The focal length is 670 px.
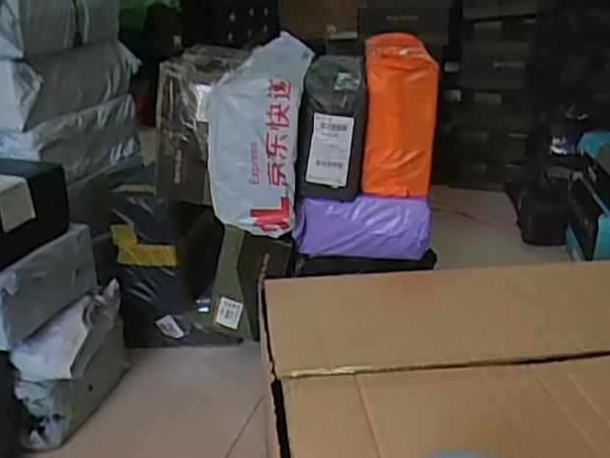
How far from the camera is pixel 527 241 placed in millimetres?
2014

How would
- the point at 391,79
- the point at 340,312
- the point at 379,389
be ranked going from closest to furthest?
the point at 379,389
the point at 340,312
the point at 391,79

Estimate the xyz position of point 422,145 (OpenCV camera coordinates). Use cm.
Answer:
(22.0, -15.7, 124.7)

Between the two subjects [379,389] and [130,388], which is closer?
[379,389]

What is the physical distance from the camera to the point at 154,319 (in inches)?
56.66

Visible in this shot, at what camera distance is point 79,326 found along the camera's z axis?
119.8 cm

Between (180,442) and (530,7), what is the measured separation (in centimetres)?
186.4

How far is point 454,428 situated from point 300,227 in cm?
60.0

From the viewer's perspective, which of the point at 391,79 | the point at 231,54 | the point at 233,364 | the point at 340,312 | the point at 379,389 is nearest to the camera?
the point at 379,389

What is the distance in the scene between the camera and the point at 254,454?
3.927 feet

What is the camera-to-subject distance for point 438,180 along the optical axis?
2388 mm

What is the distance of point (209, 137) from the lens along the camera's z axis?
1.223 metres

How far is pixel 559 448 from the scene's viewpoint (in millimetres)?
697

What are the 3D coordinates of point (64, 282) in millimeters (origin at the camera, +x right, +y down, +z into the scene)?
(-428, 95, 1221)

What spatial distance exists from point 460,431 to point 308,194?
2.038 feet

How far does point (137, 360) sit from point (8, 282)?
0.452 m

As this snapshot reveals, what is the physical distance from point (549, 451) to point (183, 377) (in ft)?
3.139

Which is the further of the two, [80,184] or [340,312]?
[80,184]

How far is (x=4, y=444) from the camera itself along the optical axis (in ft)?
3.694

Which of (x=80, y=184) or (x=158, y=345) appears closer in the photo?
(x=80, y=184)

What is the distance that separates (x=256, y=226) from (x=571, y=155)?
1097 mm

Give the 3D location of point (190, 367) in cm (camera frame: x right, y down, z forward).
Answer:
(-25.3, 30.6, 149.7)

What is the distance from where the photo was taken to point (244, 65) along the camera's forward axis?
4.290ft
